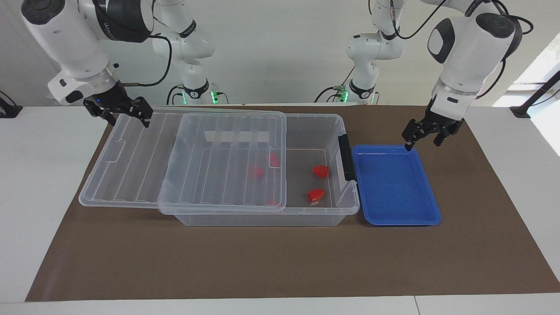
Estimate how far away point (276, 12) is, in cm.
151.1
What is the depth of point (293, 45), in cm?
168.6
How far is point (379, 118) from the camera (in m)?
1.21
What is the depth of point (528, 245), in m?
0.90
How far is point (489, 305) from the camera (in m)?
0.79
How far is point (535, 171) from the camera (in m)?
1.07
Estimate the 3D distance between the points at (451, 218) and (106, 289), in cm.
113.4
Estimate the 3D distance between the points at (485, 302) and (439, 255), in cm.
16.2
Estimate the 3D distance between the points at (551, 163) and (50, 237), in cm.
188.9
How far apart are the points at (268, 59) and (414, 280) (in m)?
1.47
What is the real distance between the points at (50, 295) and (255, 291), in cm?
58.5
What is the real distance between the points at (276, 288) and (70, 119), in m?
1.12
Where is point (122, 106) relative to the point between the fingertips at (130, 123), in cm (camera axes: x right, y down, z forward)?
3.0, -3.2, -8.8
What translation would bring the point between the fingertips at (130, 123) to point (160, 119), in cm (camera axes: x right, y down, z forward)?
0.4, -3.7, 17.5
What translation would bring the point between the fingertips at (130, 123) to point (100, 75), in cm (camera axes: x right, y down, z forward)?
4.8, -7.5, -19.5
